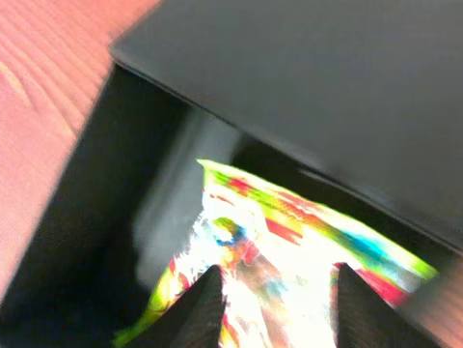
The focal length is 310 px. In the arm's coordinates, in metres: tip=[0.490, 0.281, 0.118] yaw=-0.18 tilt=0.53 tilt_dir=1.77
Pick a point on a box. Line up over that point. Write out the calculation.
Box: at (360, 100)
Where the gripper would land: (309, 239)
Gap right in the picture ≈ 0.029 m
Gap up in the picture ≈ 0.077 m
Picture right, in the arm's axes = (cos(yaw), sin(yaw)) = (cos(-0.18), sin(-0.18)) = (0.984, -0.179)
Picture up, in the arm's axes = (-sin(yaw), cos(yaw)) = (0.179, 0.984)
Move = gap right × picture right + gap up × picture up = 0.029 × (0.984, -0.179) + 0.077 × (0.179, 0.984) = (0.042, 0.071) m
Goal = tip + move = (0.490, 0.281) + (0.042, 0.071) = (0.532, 0.352) m
Distance to move = √(0.042² + 0.071²) = 0.082 m
Lined up already (within 0.02 m)? 0.082 ≥ 0.02, so no
